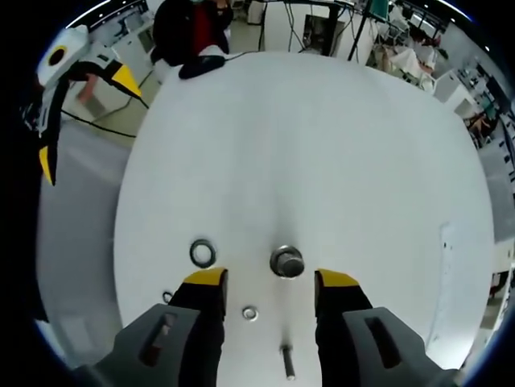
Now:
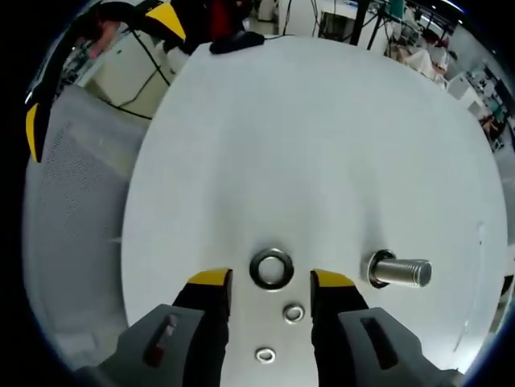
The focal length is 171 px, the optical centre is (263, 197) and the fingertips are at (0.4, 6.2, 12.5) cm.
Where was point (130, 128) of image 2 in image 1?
[116, 150]
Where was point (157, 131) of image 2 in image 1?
[140, 150]
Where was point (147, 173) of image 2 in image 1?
[132, 187]
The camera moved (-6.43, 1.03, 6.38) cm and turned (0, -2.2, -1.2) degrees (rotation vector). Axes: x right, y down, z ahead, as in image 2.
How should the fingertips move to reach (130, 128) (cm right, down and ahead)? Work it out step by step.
Same point in image 1: (116, 150)
Lens distortion: too large to triangulate
Depth: about 17.0 cm
Right of the camera: about -18.4 cm
Down from the camera: about -9.5 cm
Offset = (right, down, depth) - fingertips = (-18.4, -9.5, 17.0) - (0.4, 6.2, 12.5) = (-18.8, -15.7, 4.5) cm
Between the fingers? no
